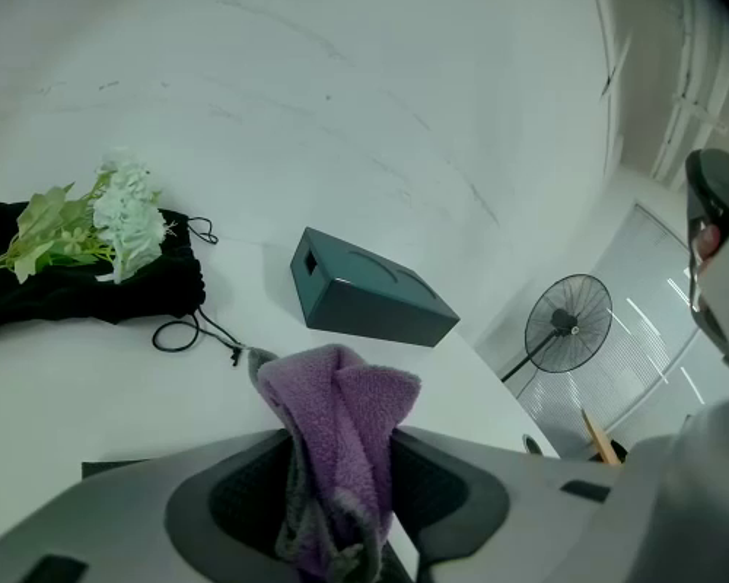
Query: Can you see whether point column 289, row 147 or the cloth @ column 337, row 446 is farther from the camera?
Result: Point column 289, row 147.
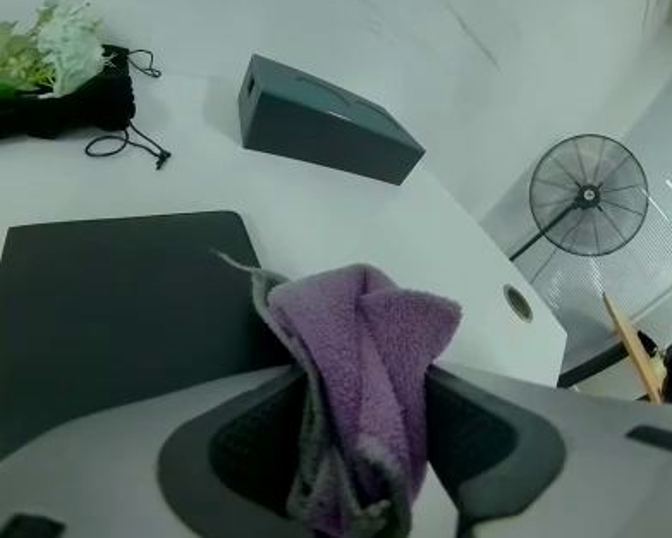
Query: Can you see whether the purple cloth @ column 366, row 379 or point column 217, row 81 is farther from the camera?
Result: Point column 217, row 81.
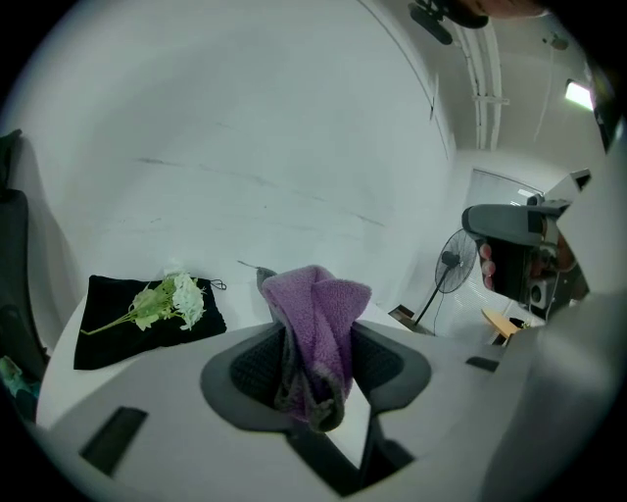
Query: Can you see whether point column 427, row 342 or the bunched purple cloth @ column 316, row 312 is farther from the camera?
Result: The bunched purple cloth @ column 316, row 312.
